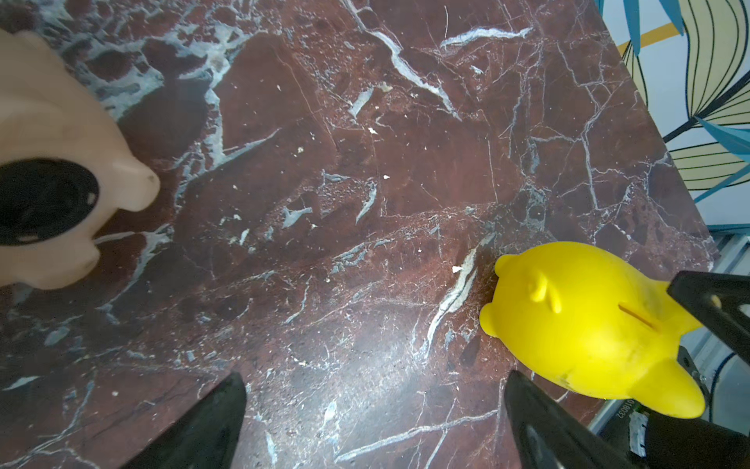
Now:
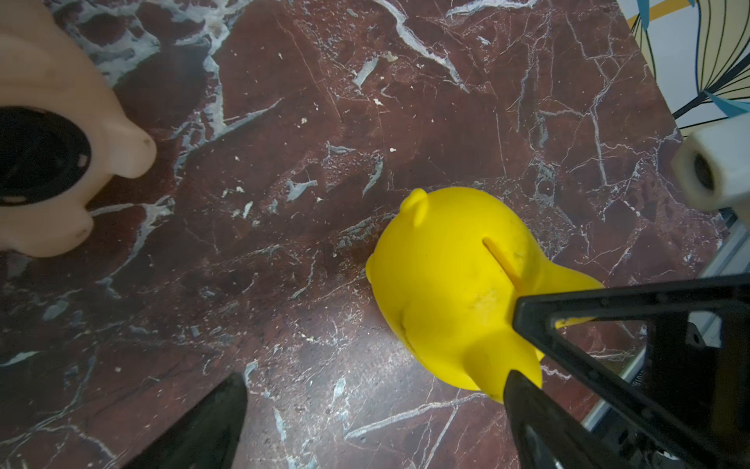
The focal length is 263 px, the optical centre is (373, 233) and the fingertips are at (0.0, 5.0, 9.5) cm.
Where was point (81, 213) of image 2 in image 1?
[88, 246]
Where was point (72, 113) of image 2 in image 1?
[84, 158]
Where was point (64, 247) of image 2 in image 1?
[72, 279]
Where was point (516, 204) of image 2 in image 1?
[507, 228]
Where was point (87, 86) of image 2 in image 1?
[98, 132]
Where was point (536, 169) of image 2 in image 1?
[527, 194]
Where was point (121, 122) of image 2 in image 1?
[128, 163]
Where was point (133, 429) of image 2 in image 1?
[128, 453]
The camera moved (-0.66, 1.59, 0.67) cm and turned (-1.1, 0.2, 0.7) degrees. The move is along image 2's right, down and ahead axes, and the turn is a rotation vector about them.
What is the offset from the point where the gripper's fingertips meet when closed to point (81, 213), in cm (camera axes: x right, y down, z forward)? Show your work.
Match in image 1: (88, 246)
Lens distortion: small
With the camera's turn undone = (88, 246) rotated by (1.1, -0.2, -0.7) degrees = (86, 244)
Disparity in y = 244 - 213 = 31 px
Pixels from centre = 244 - 233 = 11 px
Depth = (focal length * move down - pixels from centre * move ahead) / disparity = (263 * 1.59 - 11 * 0.67) / 31 = (418.17 - 7.37) / 31 = 410.8 / 31 = 13.3 cm
Right of the camera = (x - centre x) * depth / focal length = (81 - 373) * 13.3 / 263 = -14.8 cm
Down from the camera = (y - centre y) * depth / focal length = (213 - 233) * 13.3 / 263 = -1.0 cm
From the fingertips = (right, down, depth) - fingertips = (-14.8, -1.0, 13.3) - (0.0, 5.0, 9.5) = (-14.8, -6.0, 3.8) cm
Would the fingertips close on that exact spot? no
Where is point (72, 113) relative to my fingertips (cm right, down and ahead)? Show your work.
Match in image 1: (84, 158)
Lens distortion: small
With the camera's turn undone = (84, 158) rotated by (1.1, -0.2, -0.7) degrees = (79, 156)
Disparity in y = 156 - 113 = 43 px
Pixels from centre = 156 - 233 = -77 px
Depth = (focal length * move down - pixels from centre * move ahead) / disparity = (263 * 1.59 - (-77) * 0.67) / 43 = (418.17 - (-51.59)) / 43 = 469.76 / 43 = 10.9 cm
Right of the camera: about -12.5 cm
Down from the camera: about -4.7 cm
From the fingertips = (right, down, depth) - fingertips = (-12.5, -4.7, 10.9) - (0.0, 5.0, 9.5) = (-12.5, -9.7, 1.4) cm
Would the fingertips close on that exact spot? no
